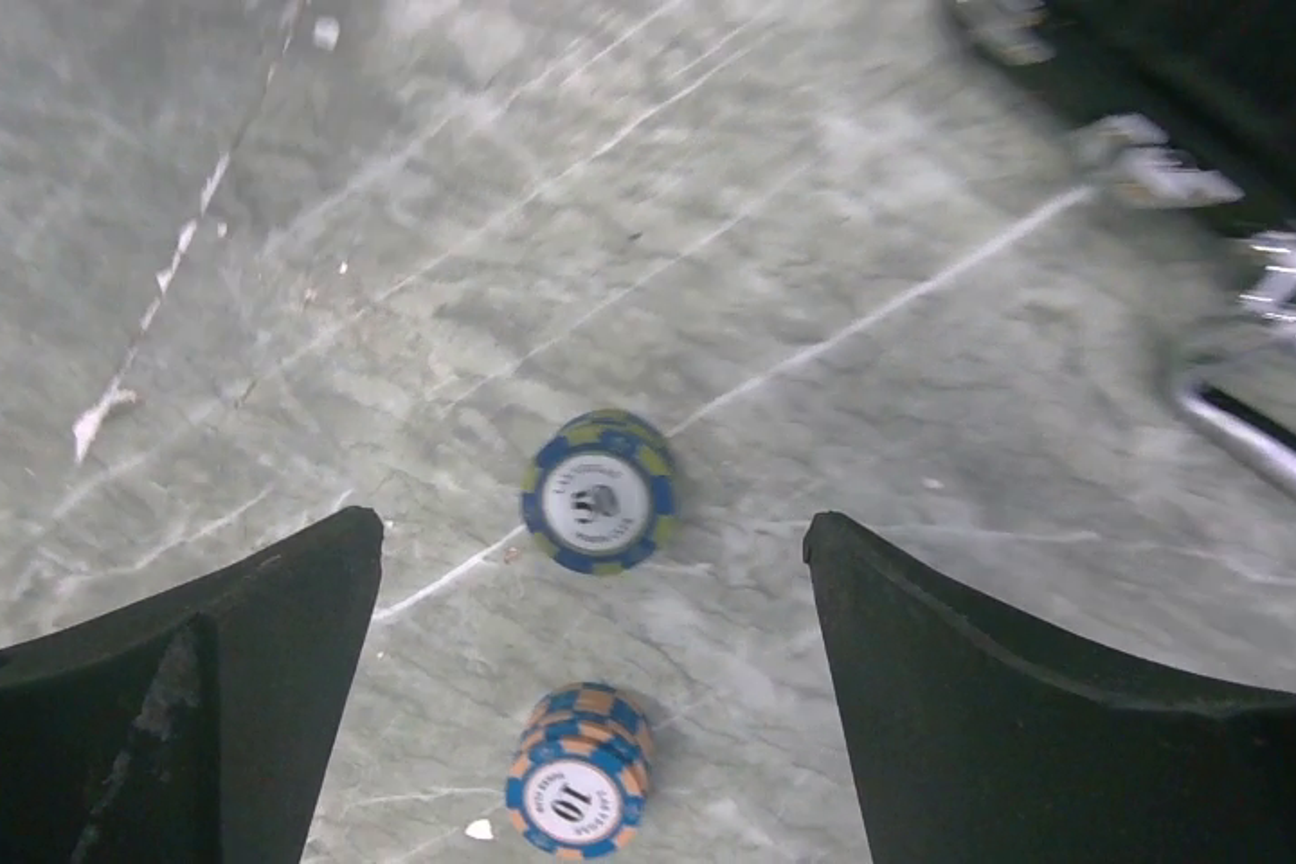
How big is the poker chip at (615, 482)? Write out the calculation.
True size: about 4.3 cm
Edge pixels: (546, 552), (662, 436)
Size in pixels = sqrt((662 - 546)^2 + (552 - 436)^2) = 164 px
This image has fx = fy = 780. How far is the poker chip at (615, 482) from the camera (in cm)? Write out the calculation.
Depth = focal length * true size / size in pixels = 780 * 4.3 / 164 = 20.5 cm
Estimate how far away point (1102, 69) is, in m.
0.154
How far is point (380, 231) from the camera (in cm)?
21.5
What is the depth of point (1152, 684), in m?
0.069
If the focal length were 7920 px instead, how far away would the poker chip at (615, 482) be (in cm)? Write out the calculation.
Depth = focal length * true size / size in pixels = 7920 * 4.3 / 164 = 207.7 cm
